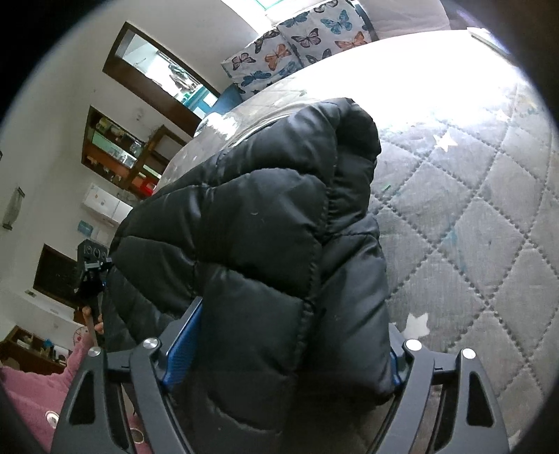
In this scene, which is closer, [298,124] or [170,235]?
[298,124]

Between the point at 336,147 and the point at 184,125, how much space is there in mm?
3318

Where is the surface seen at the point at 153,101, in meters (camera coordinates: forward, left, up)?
(2.122, 1.717, 1.927)

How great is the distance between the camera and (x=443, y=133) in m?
0.133

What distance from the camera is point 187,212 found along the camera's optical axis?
135 mm

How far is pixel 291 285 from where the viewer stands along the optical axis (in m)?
0.087

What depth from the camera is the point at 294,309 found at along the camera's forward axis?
8.3 centimetres

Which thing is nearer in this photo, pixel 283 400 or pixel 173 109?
pixel 283 400

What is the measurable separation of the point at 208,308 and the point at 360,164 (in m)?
0.109

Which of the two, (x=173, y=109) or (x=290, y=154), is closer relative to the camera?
(x=290, y=154)

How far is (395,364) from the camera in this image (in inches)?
2.49

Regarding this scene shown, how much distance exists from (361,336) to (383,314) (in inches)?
0.58

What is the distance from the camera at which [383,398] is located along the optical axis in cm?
5.7

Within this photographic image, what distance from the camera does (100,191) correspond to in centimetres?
328.9

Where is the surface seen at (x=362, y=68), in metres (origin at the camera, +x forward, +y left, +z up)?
(0.255, -0.141, 0.293)

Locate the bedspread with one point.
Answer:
(472, 227)

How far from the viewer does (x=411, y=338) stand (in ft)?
0.338

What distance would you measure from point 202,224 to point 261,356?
8.3 centimetres
